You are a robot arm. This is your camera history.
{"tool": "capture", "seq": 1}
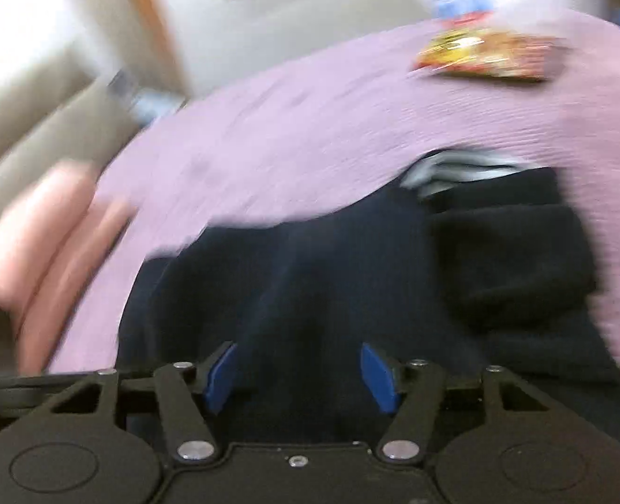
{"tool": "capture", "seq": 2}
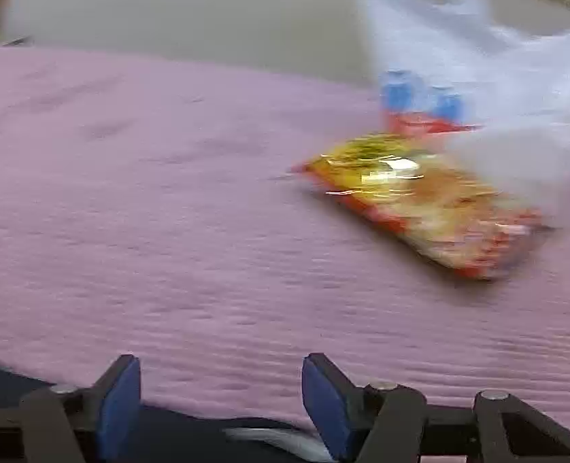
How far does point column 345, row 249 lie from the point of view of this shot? 519 millimeters
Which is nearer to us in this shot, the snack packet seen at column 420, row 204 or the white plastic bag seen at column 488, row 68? the snack packet
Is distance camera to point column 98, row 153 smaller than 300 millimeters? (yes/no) no
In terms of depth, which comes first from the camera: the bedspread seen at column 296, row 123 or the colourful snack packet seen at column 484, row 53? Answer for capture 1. the colourful snack packet
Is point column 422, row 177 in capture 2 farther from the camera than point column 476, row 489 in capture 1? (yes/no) yes
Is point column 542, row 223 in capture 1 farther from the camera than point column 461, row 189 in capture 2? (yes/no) no
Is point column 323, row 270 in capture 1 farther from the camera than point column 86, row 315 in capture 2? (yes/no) no
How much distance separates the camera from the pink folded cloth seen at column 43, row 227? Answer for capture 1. 510 millimeters
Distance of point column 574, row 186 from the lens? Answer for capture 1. 261 millimeters
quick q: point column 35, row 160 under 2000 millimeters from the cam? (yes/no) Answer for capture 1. yes
